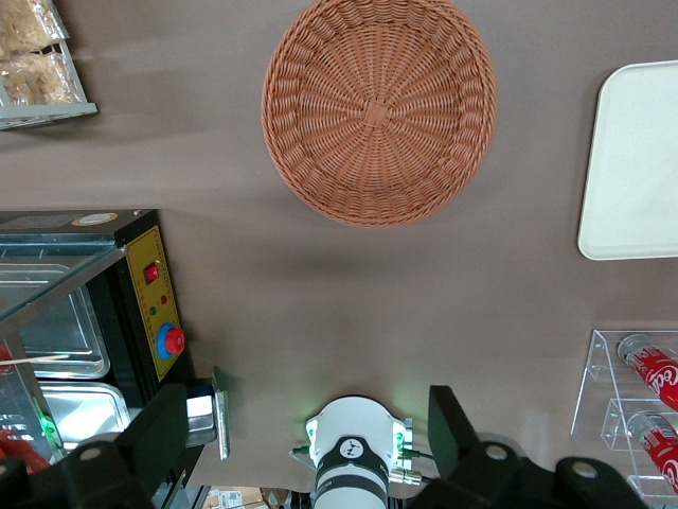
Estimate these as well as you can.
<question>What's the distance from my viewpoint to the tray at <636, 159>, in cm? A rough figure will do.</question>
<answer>56 centimetres</answer>
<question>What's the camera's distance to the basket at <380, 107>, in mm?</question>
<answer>549 millimetres</answer>
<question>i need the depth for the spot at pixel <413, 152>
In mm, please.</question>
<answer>568 millimetres</answer>
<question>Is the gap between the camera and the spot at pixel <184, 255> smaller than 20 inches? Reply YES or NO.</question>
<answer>NO</answer>
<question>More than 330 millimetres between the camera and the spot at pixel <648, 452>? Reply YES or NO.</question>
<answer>YES</answer>
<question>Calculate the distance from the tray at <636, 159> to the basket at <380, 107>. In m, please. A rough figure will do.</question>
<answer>0.36 metres</answer>
